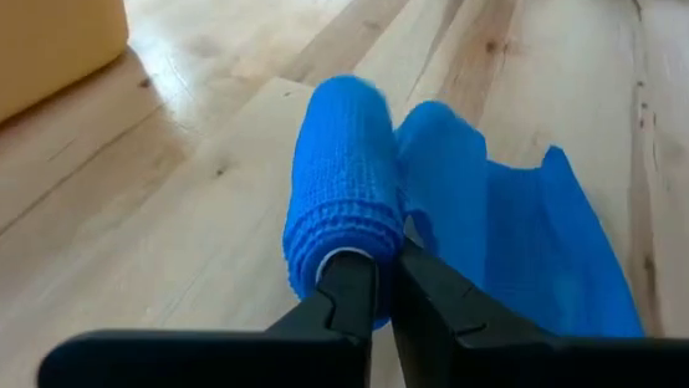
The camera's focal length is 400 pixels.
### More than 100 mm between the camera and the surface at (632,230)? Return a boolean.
true

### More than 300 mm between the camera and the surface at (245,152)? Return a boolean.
false

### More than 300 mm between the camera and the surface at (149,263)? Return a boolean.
false

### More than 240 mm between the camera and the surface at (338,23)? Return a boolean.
true

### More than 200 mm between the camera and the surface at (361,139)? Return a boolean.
false

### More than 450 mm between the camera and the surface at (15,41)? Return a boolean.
false

